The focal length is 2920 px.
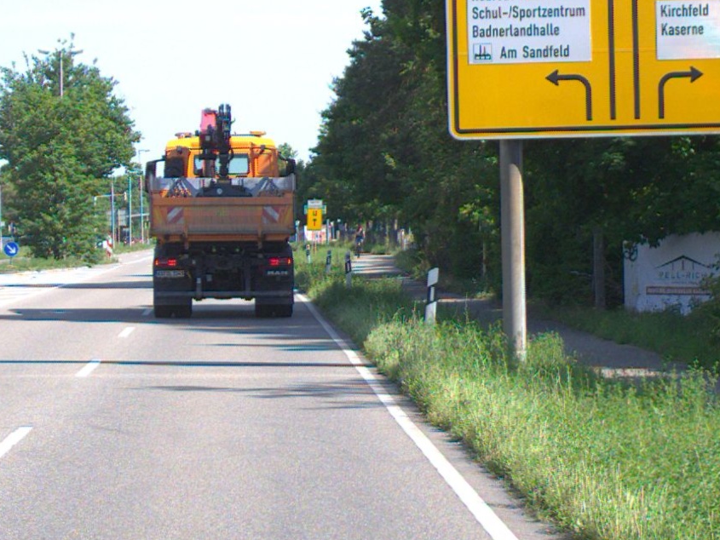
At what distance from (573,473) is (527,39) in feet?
54.4

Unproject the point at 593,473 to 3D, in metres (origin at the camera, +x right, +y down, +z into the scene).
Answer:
(1.23, 1.06, 15.41)

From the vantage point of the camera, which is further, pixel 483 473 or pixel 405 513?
pixel 483 473

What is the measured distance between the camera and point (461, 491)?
16888mm

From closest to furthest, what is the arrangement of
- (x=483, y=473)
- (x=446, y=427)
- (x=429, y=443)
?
(x=483, y=473), (x=429, y=443), (x=446, y=427)

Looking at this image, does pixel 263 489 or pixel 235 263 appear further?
pixel 235 263

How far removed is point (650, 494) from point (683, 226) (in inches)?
1345

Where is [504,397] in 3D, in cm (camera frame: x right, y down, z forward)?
(109, 95, 2202)

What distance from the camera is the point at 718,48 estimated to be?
31.7m

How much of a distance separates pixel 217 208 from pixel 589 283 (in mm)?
6797

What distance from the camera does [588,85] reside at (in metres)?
31.8

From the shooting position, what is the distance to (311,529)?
14.6m

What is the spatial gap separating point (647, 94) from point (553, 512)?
55.1ft

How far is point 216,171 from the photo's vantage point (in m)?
53.8

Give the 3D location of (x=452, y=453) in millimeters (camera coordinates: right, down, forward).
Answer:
(610, 1215, 19441)

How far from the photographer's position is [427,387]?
2721 cm

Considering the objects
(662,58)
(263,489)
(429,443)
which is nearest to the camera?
(263,489)

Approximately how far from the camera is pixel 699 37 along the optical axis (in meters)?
31.8

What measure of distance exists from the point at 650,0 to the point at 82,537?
1852 centimetres

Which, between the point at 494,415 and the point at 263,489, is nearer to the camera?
the point at 263,489

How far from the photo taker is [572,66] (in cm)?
3177

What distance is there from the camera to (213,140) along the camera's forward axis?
5524 cm

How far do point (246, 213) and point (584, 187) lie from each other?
5886mm
